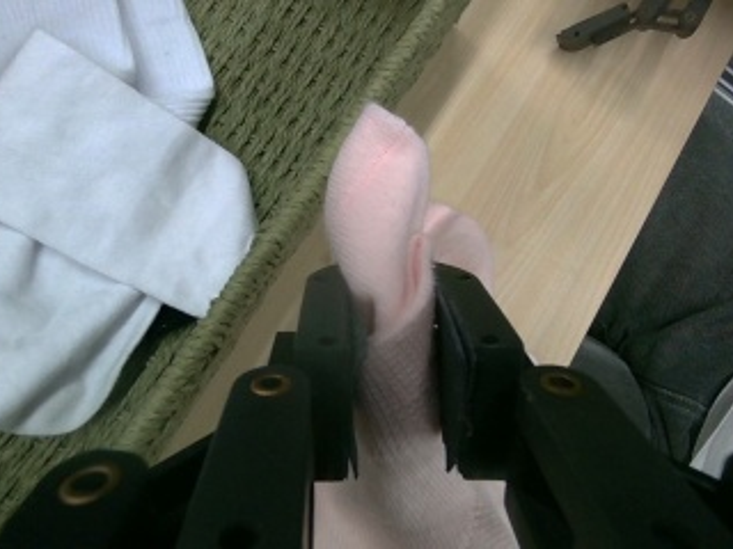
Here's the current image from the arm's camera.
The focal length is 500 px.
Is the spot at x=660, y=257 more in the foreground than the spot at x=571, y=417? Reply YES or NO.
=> NO
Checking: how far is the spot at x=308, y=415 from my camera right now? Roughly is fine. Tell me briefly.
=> 6 cm or so.
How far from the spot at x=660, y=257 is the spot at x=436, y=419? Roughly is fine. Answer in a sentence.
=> They're about 39 cm apart.
